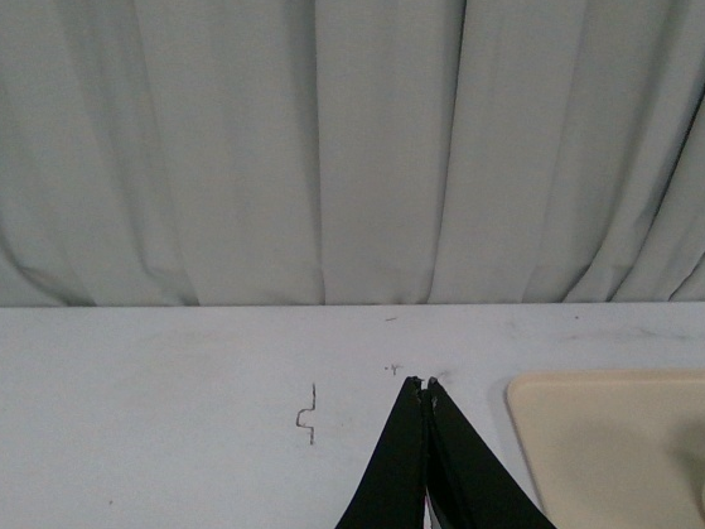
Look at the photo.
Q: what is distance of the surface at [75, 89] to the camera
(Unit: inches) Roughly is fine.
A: 16 inches.
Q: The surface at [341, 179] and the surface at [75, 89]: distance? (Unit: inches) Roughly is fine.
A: 9 inches.
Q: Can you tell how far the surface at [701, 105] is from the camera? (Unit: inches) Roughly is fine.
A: 17 inches.
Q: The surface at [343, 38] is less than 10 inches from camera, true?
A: No.
